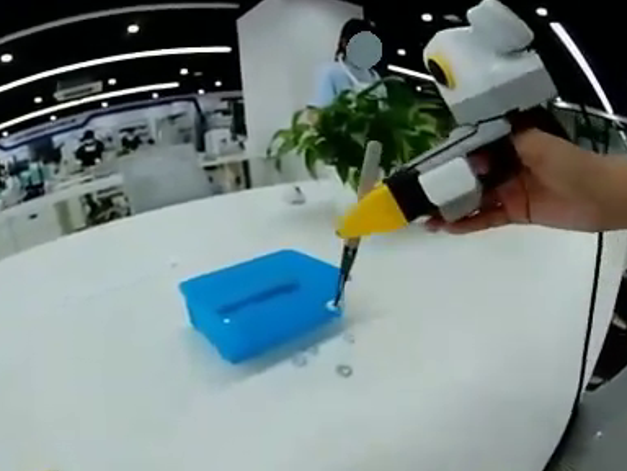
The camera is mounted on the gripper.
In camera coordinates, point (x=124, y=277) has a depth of 533 mm.
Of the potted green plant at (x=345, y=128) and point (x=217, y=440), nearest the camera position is point (x=217, y=440).
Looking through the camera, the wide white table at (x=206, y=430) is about 231 mm away.
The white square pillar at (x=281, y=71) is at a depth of 3076 mm.
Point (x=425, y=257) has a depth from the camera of 586 mm.
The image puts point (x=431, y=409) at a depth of 254 mm.
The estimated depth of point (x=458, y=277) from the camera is 509 mm.
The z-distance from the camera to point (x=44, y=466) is 166 mm.
